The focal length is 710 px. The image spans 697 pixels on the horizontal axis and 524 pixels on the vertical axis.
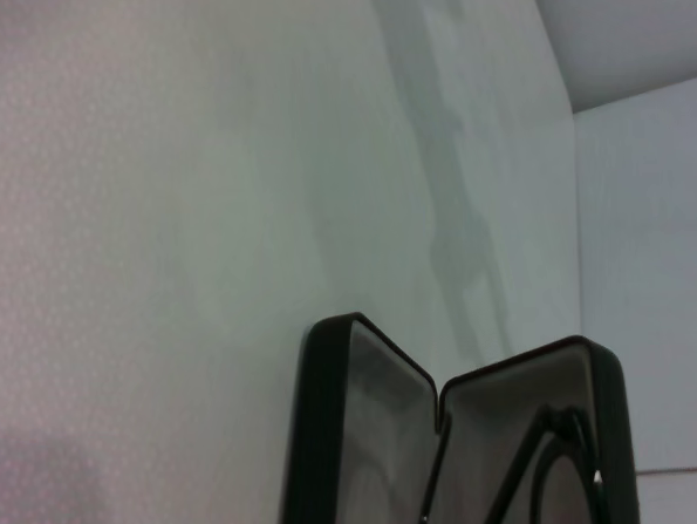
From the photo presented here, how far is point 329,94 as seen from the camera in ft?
0.757

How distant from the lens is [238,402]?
16.3 cm

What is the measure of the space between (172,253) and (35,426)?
4.7 cm

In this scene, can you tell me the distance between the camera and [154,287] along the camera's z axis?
14.5 centimetres

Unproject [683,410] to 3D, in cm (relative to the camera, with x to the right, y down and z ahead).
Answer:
(20.8, 9.2, 44.1)

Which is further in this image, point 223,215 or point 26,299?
point 223,215

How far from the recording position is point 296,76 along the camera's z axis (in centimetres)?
21.3

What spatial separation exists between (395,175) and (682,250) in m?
0.314

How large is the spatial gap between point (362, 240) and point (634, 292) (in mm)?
330

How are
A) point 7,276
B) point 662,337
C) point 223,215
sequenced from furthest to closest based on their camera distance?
point 662,337
point 223,215
point 7,276

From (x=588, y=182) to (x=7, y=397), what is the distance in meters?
0.527

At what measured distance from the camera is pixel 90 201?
0.438 ft

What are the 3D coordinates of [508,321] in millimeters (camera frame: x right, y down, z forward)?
(87, 32, 382)

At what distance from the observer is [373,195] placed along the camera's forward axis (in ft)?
0.818

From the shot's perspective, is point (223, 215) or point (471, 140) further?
point (471, 140)

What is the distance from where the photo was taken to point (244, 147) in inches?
7.15

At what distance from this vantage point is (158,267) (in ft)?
0.481
